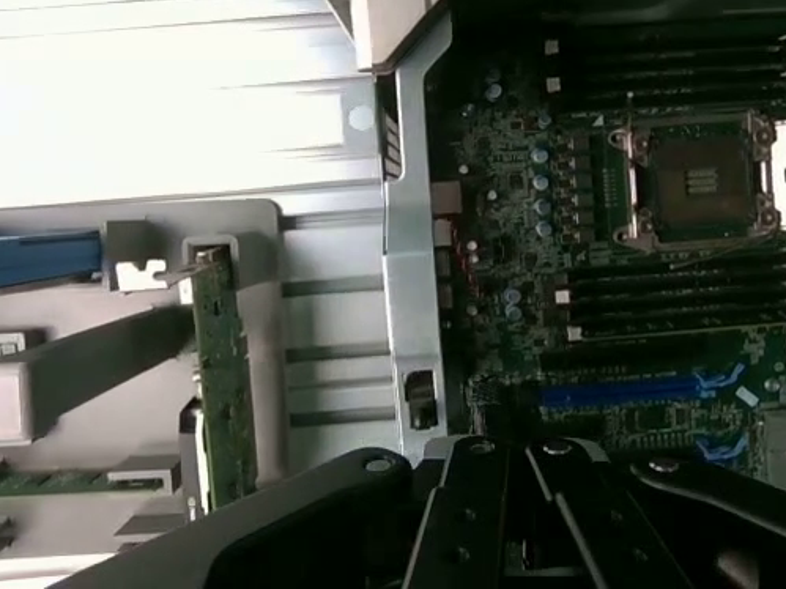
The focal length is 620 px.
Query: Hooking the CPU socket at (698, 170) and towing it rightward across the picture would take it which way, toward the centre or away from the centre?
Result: away from the centre
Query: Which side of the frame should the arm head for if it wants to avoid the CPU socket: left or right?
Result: left
